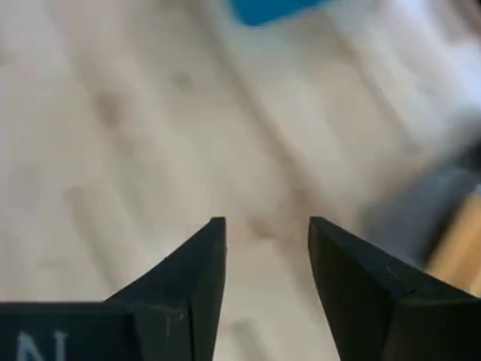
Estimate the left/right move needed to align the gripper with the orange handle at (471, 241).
15.6 centimetres right
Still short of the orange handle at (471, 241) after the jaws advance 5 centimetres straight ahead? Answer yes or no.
yes
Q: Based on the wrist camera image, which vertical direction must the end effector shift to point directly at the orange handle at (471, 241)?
down
